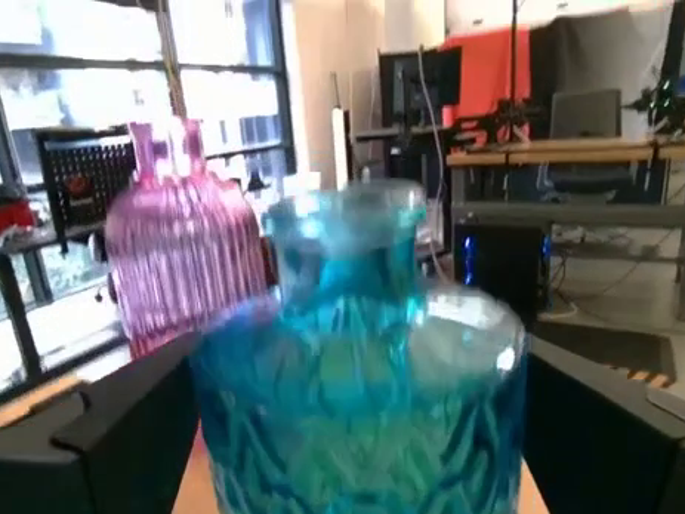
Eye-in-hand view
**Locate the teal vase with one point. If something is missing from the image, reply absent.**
355,387

